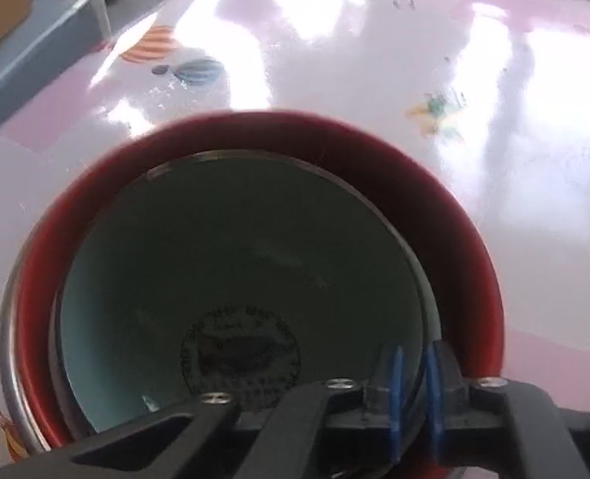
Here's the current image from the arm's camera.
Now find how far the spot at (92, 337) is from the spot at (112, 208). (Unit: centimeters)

4.4

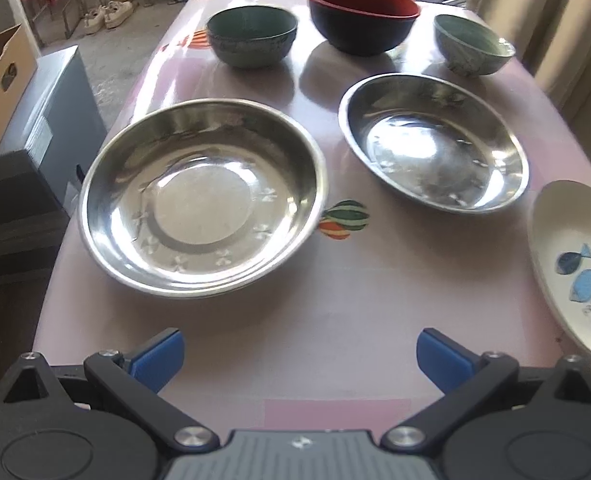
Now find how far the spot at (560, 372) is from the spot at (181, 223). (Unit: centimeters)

26.2

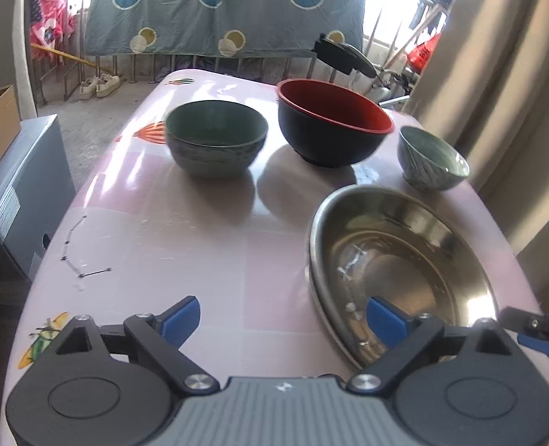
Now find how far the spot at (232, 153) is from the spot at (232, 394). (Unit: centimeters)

23.4

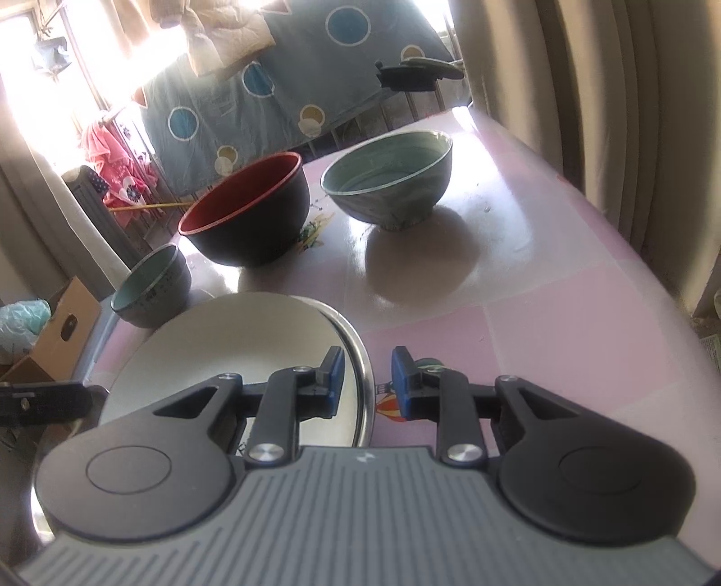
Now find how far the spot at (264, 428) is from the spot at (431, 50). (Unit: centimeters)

173.7

